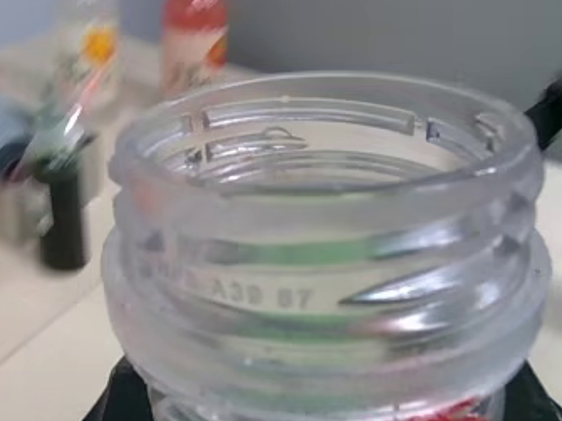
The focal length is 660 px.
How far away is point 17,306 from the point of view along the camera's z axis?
0.452 meters

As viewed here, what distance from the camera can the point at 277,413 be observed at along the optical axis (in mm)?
57

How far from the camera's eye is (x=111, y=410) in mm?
65

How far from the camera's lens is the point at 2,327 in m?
0.433

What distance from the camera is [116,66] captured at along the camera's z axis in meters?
0.665

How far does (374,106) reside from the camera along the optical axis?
7.5 centimetres

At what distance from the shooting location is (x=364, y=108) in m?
0.076

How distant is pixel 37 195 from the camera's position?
445 millimetres
